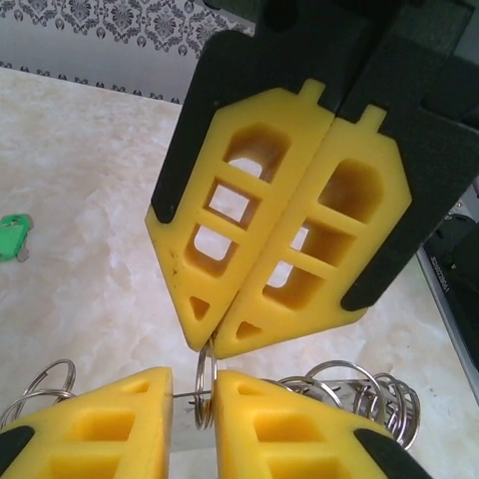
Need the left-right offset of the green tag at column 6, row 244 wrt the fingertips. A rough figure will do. Left: 0.14 metres
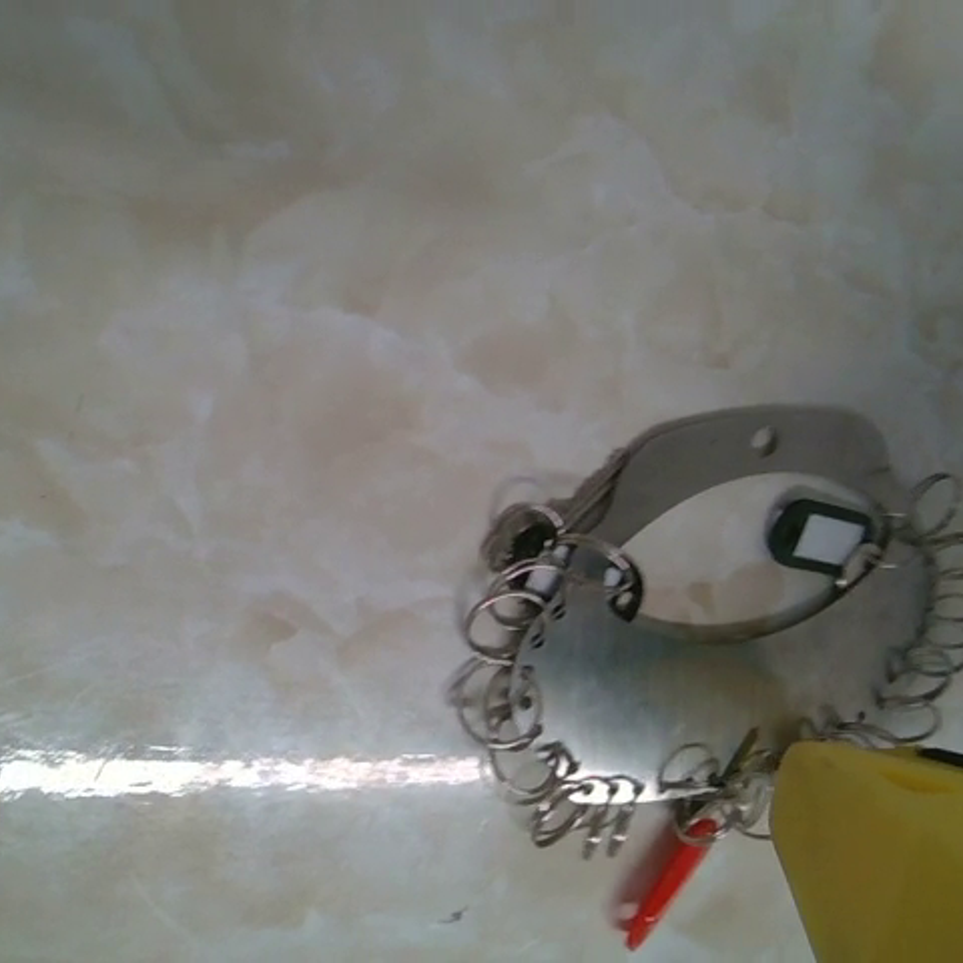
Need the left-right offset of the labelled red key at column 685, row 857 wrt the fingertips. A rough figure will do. Right: 0.10 metres
